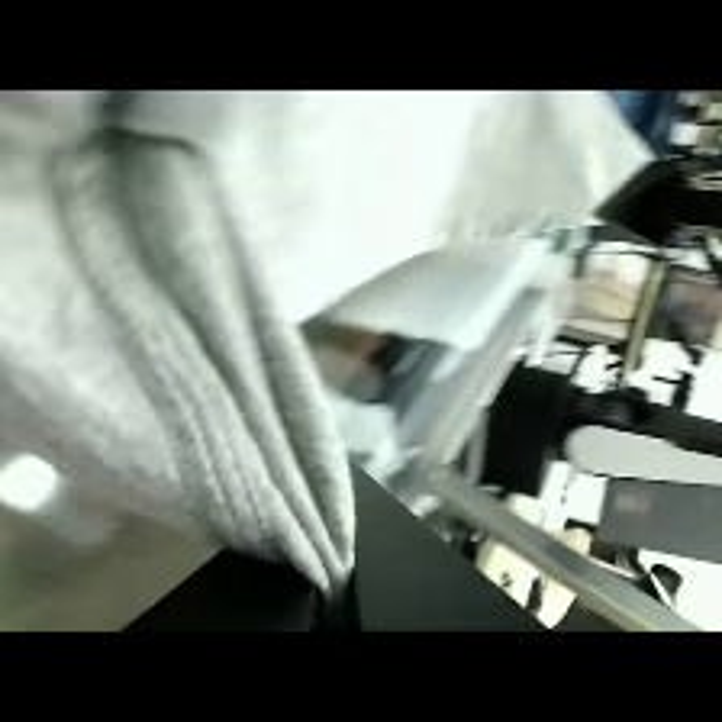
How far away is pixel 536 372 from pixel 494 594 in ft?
2.37

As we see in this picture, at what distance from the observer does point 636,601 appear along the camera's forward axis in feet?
1.88

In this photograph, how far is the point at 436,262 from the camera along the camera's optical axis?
0.61m

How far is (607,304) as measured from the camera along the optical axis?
11.877ft

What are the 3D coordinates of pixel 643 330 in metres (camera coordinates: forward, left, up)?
(3.166, -1.253, 0.176)

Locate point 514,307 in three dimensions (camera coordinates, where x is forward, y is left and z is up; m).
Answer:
(0.871, -0.200, 0.074)

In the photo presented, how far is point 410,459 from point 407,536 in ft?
1.82

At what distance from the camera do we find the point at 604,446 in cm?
75.7

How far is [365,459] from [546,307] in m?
0.46

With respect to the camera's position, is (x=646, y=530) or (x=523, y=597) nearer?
(x=523, y=597)

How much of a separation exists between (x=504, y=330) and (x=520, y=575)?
0.53 meters

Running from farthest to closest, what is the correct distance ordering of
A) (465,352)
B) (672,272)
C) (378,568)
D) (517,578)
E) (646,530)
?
(672,272)
(646,530)
(517,578)
(465,352)
(378,568)

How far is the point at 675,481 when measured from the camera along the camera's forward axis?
0.74 metres

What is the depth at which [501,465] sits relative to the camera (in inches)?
32.52

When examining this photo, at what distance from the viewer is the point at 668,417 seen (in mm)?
749

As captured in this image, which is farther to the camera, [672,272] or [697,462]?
[672,272]

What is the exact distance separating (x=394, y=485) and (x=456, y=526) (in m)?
0.21

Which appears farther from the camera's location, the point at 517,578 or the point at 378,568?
the point at 517,578

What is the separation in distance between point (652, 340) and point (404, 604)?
3.31 meters

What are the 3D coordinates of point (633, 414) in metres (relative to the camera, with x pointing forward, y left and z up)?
(0.758, -0.291, -0.040)

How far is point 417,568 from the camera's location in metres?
0.12

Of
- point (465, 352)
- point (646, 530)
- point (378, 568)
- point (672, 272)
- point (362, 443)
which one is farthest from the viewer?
point (672, 272)

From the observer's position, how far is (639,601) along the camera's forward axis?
0.57 m
